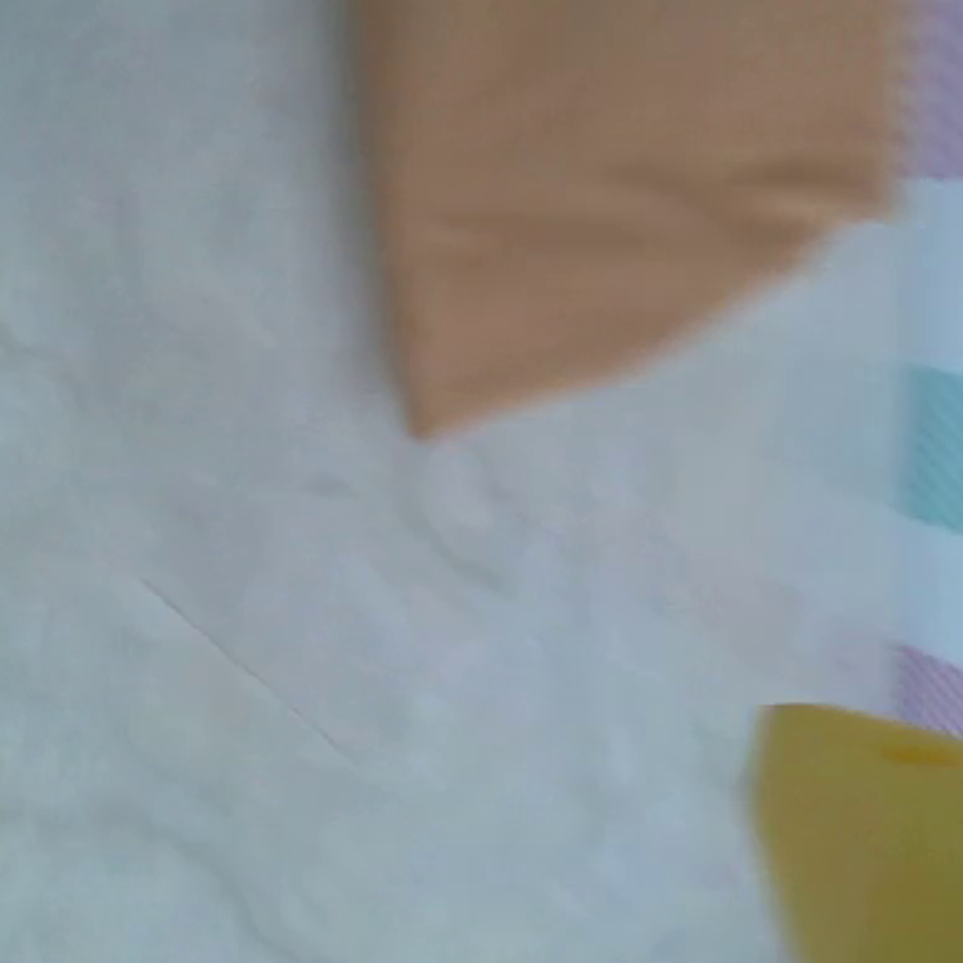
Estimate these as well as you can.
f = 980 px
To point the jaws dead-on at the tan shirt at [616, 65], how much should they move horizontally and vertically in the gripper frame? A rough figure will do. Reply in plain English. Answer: Correction is 7 cm right and 4 cm up.
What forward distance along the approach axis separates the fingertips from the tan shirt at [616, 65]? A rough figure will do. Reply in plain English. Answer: Roughly 19 cm.
